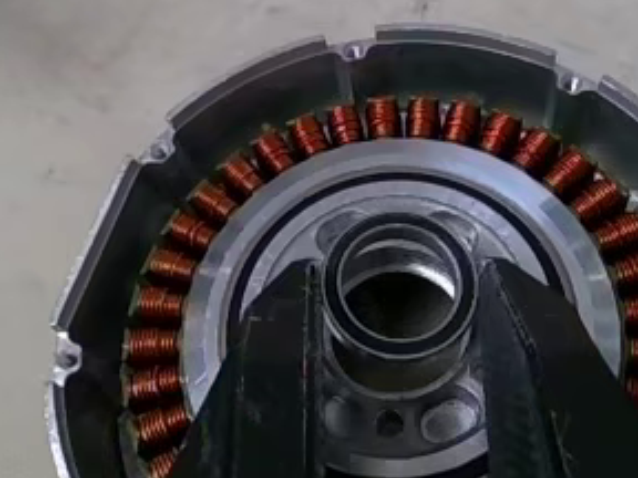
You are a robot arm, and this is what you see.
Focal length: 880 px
Looking at this photo, is the point at 65,297 farther from the camera than the point at 306,441? -> yes
camera to the point at 109,454 distance pls
I need it in millimeters. Just the number. -> 106
Please report the distance between the lens and the point at 561,273. I need it in millimeters. Just the number. -> 101
Need to know if the point at 224,284 is further from the camera than the point at 169,476. -> yes
How far away does the point at 583,399 sit from the point where this was shot (millimeters)? Just the number. -> 75
